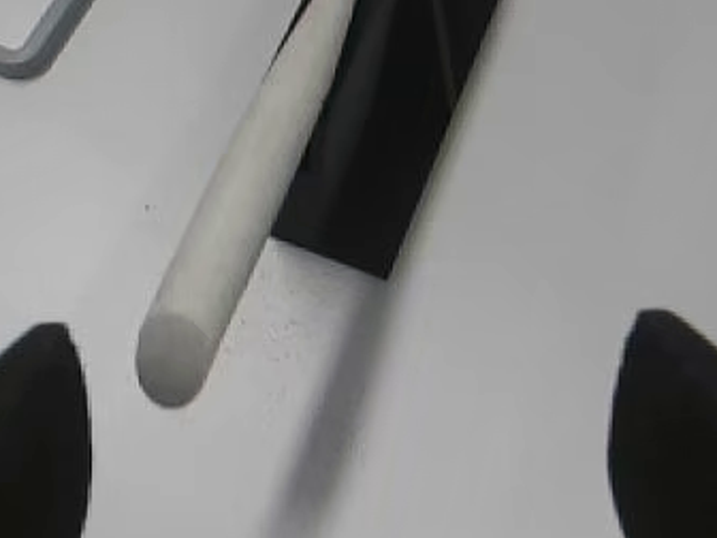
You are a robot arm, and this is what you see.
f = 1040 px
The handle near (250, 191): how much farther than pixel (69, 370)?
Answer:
Taking pixel (69, 370) as the reference, the handle near (250, 191) is farther away by 14.3cm.
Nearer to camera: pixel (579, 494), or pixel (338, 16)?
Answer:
Of pixel (579, 494) and pixel (338, 16), the camera is closer to pixel (338, 16).
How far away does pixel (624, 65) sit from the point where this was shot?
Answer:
Pixel (624, 65) lies at roughly 44.2cm from the camera.
